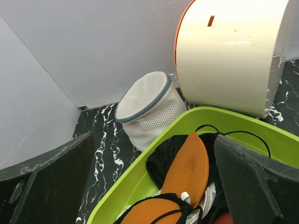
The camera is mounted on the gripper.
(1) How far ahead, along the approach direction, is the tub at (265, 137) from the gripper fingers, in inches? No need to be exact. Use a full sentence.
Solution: To be level with the tub at (265, 137), the gripper must still advance 5 in.
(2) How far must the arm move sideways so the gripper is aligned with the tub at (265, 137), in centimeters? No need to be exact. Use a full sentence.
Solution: The side offset from the fingertips to the tub at (265, 137) works out to 20 cm right.
